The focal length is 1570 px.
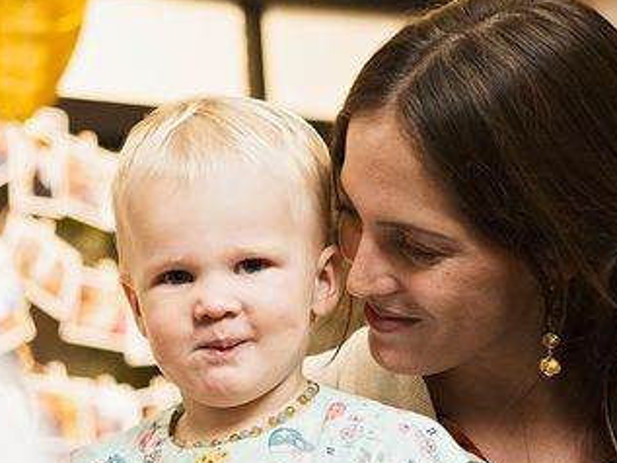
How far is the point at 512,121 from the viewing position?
192cm

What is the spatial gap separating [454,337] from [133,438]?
41 cm

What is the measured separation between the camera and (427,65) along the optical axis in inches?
77.1

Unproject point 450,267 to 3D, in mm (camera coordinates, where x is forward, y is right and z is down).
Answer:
(1917, 173, 44)

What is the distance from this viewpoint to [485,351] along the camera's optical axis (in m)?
2.07

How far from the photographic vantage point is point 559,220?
1.95 metres

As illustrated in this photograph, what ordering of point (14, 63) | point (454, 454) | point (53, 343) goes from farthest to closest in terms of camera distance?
point (53, 343), point (14, 63), point (454, 454)

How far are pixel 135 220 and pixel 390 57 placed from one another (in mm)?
443

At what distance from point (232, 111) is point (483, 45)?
1.18 ft

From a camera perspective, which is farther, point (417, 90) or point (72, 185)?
point (72, 185)

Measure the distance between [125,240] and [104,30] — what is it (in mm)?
4309

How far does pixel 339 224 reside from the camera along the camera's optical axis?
6.33 ft

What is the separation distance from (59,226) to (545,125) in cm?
407

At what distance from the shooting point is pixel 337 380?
218 cm

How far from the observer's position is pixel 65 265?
5788 millimetres

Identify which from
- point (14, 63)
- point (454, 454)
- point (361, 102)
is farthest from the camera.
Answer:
point (14, 63)

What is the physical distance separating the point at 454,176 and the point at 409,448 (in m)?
0.38

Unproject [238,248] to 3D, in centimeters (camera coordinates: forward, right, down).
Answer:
(169, -8, 2)

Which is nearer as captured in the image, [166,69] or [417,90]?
[417,90]

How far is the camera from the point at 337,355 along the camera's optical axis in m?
2.22

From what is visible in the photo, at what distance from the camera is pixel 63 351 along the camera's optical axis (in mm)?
5729

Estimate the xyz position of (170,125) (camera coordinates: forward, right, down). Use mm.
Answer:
(1772, -157, -120)

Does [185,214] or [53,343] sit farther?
[53,343]
